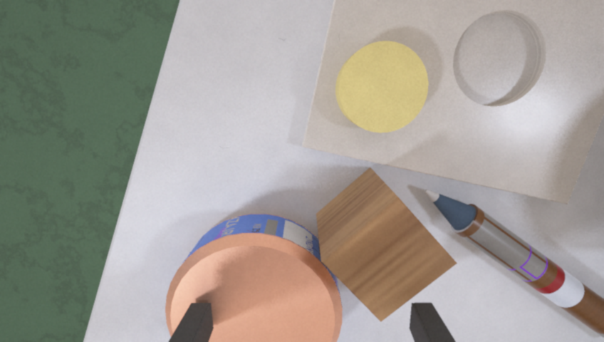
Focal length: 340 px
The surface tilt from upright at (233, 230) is 0°.
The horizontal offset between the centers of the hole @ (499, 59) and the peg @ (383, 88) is 5.8 cm.
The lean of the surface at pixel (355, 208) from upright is 0°.
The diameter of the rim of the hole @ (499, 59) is 4.3 cm.
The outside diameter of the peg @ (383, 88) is 3.8 cm.
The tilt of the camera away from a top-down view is 13°.
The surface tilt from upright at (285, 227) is 0°.
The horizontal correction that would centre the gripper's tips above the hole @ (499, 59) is 14.4 cm.
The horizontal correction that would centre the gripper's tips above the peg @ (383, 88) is 10.6 cm.
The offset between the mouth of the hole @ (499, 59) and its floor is 0.7 cm.
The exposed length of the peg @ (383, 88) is 1.6 cm.
